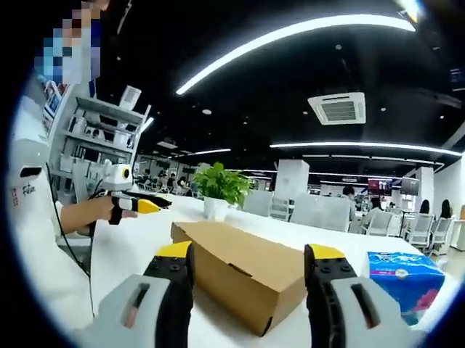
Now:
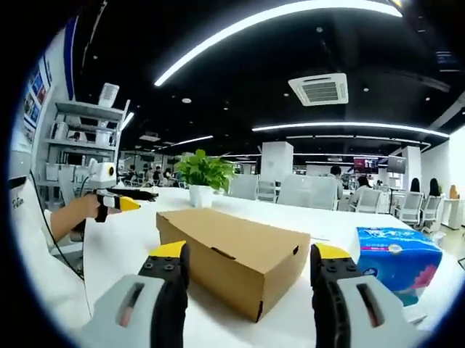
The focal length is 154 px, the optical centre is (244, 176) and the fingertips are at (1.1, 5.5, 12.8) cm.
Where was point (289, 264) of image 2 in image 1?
[301, 284]
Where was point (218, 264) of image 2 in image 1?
[231, 277]
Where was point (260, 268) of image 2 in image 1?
[272, 285]
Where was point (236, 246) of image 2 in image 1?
[250, 262]
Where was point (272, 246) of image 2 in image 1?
[283, 265]
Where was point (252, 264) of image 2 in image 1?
[265, 281]
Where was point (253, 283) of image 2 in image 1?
[266, 300]
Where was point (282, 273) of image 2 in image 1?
[294, 292]
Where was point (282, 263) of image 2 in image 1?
[295, 283]
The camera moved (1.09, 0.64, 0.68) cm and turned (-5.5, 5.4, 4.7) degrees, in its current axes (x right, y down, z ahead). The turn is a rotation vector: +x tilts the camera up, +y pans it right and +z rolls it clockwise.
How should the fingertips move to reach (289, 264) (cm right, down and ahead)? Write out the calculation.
Same point in image 1: (301, 284)
Lens distortion: too large to triangulate
Depth ≈ 17.6 cm
Right of the camera ≈ 6.0 cm
Down from the camera ≈ 11.9 cm
From the fingertips = (right, down, depth) - fingertips = (6.0, 11.9, 17.6) - (1.1, 5.5, 12.8) = (4.9, 6.4, 4.8) cm
Between the fingers? no
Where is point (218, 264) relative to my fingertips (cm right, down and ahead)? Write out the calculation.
Same point in image 1: (231, 277)
Lens distortion: too large to triangulate
Depth ≈ 17.0 cm
Right of the camera ≈ -3.4 cm
Down from the camera ≈ 11.2 cm
From the fingertips = (right, down, depth) - fingertips = (-3.4, 11.2, 17.0) - (1.1, 5.5, 12.8) = (-4.5, 5.7, 4.2) cm
Between the fingers? no
